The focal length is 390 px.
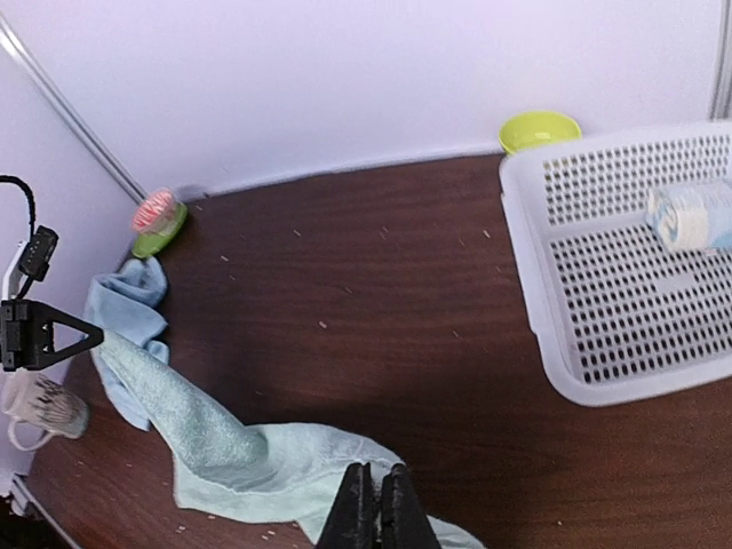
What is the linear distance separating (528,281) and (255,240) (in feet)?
1.48

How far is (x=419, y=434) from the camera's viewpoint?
0.34m

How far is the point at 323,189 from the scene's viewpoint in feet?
2.06

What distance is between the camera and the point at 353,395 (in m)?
0.39

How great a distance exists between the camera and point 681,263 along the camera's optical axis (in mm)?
328

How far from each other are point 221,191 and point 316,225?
331 mm

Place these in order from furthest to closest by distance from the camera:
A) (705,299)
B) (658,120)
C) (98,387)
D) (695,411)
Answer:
(98,387) > (658,120) > (705,299) > (695,411)

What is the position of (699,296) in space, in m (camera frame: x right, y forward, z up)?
(0.339, 0.301, -0.026)

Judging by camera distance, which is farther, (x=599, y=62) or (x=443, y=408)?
(x=599, y=62)

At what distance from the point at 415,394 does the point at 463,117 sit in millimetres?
394

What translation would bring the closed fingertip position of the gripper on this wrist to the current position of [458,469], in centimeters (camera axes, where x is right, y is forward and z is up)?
(7.6, 21.9, -12.2)

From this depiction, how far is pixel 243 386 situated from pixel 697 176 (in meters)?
0.61

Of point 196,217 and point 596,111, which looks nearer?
point 596,111

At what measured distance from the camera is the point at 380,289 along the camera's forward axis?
0.46 m

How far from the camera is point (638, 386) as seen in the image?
20.5 centimetres

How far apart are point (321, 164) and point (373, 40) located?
252 millimetres

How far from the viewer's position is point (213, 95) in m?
0.59

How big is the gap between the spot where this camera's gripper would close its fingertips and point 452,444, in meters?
0.27

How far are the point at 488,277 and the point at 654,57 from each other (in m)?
0.38

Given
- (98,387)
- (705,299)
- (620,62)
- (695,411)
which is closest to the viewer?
(695,411)

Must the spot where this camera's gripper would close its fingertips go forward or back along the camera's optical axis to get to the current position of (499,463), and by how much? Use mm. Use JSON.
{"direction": "forward", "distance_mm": 209}

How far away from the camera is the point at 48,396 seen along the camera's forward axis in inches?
17.31

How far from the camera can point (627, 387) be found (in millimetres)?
209

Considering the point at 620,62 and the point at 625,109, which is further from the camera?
the point at 625,109

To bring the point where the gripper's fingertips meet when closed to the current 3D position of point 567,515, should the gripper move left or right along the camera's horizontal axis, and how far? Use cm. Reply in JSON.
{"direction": "right", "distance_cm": 16.2}

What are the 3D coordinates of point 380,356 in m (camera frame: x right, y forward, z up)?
(0.009, 0.409, -0.090)

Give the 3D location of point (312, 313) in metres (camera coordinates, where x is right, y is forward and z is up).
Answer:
(-0.073, 0.476, -0.052)
